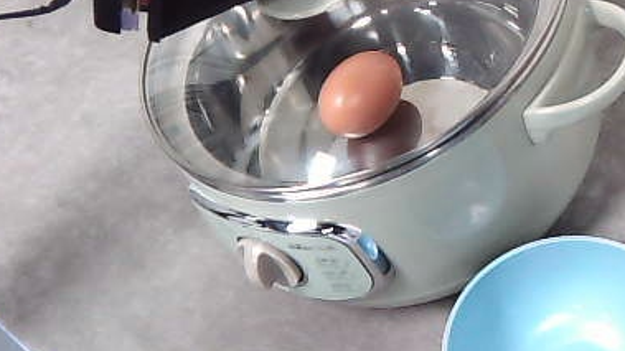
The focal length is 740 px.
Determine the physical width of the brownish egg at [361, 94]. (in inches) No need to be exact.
2 inches
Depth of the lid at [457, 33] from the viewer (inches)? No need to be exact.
19 inches
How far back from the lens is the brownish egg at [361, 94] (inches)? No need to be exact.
17 inches
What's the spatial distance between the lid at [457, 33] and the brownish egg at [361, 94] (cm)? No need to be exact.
9 centimeters
